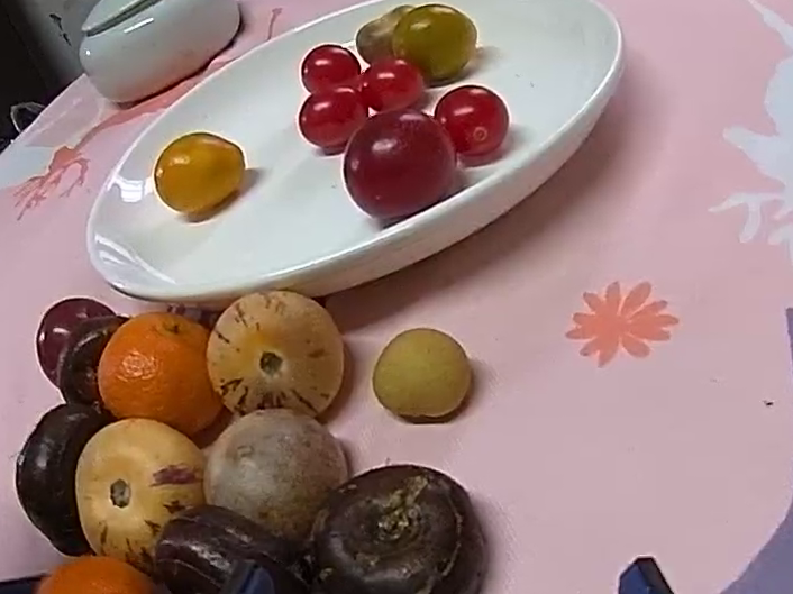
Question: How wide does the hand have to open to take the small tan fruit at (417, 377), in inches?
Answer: From the image, the width of the small tan fruit at (417, 377) is estimated at 1.1 in.

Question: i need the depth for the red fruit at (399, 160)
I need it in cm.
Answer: In camera coordinates, the red fruit at (399, 160) has a depth of 22.7 cm.

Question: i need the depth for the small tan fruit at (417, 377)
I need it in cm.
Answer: The small tan fruit at (417, 377) sits 19.1 cm from the camera.

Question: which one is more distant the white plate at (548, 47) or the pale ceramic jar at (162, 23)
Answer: Between the white plate at (548, 47) and the pale ceramic jar at (162, 23), the more distant from the lens is the pale ceramic jar.

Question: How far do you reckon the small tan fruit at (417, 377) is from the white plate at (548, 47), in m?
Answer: The vector from the small tan fruit at (417, 377) to the white plate at (548, 47) has a length of 0.202 m.

